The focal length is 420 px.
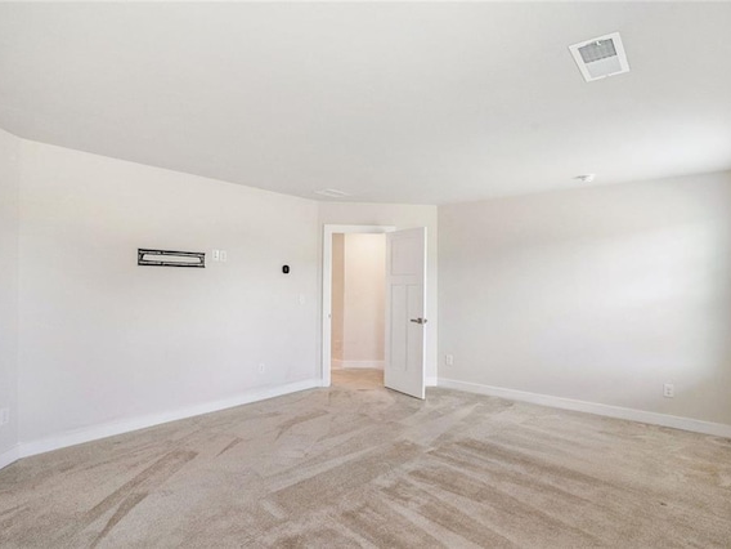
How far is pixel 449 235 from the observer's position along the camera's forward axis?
18.2 feet

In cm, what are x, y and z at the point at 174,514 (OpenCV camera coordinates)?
(-110, 139, 246)

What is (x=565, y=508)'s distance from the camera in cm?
251

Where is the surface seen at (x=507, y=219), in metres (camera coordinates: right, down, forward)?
(1.72, -0.66, 5.05)

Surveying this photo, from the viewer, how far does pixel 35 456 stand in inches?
128

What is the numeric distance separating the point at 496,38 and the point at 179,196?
339 cm

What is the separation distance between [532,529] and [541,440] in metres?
1.45

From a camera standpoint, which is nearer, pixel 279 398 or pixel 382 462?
pixel 382 462

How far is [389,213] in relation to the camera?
18.2ft

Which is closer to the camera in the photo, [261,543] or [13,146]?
[261,543]

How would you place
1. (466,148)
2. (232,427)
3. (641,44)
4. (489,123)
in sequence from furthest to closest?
1. (232,427)
2. (466,148)
3. (489,123)
4. (641,44)

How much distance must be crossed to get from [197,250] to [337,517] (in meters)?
2.95

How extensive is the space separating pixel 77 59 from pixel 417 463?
319cm

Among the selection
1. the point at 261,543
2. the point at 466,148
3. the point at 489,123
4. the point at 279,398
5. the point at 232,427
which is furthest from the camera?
the point at 279,398

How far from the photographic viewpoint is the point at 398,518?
2389 millimetres

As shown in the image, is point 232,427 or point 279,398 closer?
point 232,427

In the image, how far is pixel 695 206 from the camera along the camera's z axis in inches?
152

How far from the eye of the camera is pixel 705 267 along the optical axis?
150 inches

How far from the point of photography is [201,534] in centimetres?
227

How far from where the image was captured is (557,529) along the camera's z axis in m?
2.30

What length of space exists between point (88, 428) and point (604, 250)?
5.12 metres

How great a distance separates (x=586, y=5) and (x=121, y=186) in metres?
3.72

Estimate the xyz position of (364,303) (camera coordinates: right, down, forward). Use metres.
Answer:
(-0.01, 0.48, 7.03)
